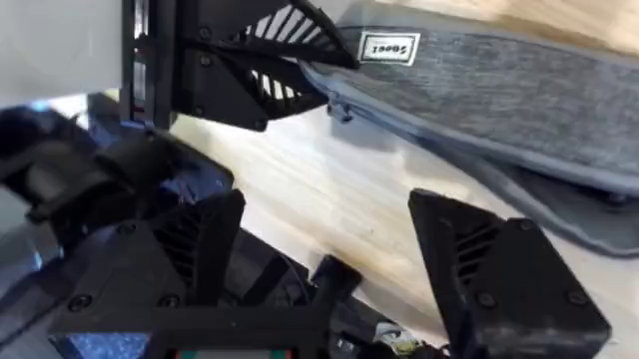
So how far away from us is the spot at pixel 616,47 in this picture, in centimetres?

Looks like 21.3cm.

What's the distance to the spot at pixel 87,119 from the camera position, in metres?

0.440m.

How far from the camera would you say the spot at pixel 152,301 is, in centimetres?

Looks like 10.8cm.

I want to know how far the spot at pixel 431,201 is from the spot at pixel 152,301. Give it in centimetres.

About 11.5cm, straight-line.

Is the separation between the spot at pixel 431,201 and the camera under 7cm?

no

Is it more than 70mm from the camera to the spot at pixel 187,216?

yes

